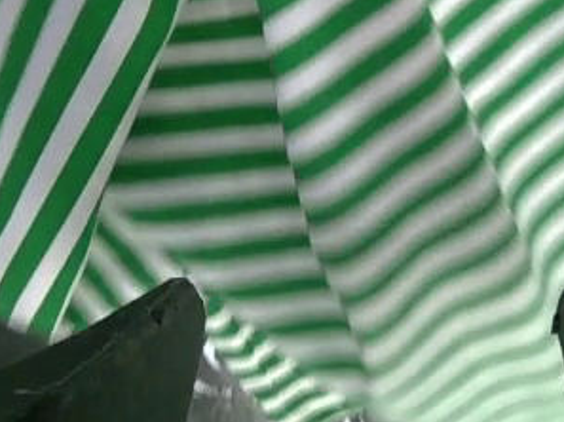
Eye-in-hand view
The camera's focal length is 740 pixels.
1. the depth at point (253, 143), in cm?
Its depth is about 15.2 centimetres.
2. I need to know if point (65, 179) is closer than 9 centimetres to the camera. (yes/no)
no
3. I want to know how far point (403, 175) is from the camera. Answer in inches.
It's 5.5 inches away.
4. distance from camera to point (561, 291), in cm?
16.4 centimetres or so.
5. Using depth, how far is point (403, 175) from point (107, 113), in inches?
Approximately 2.2 inches.
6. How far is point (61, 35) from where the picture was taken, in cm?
13.4 centimetres, roughly.
